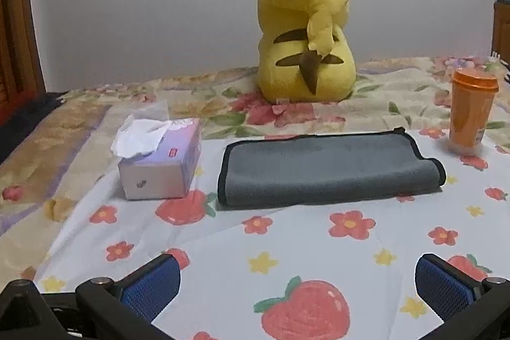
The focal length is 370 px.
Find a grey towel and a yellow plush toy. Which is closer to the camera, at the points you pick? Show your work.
Grey towel: at (301, 170), depth ≈ 49.6 cm
Yellow plush toy: at (306, 61), depth ≈ 76.0 cm
Comparison: 49.6 < 76.0
Answer: grey towel
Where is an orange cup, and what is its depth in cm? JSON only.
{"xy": [475, 88], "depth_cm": 50.3}
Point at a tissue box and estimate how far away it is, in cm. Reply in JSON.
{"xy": [164, 172], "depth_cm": 44.7}
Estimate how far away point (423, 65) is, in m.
1.086
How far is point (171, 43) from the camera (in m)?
1.662
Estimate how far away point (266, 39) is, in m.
0.840
